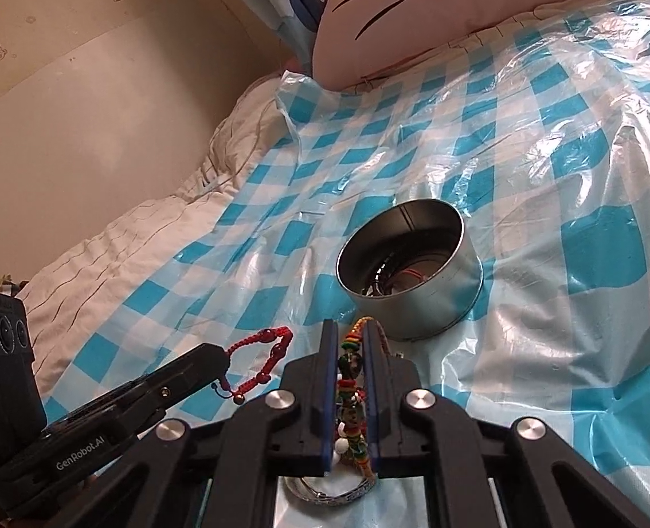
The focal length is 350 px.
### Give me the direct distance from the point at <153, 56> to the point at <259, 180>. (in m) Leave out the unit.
0.681

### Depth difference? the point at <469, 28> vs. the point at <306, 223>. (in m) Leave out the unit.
0.193

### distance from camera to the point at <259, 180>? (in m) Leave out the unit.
0.648

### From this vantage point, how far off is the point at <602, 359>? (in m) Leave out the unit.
0.136

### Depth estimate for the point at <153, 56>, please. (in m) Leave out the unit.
0.872

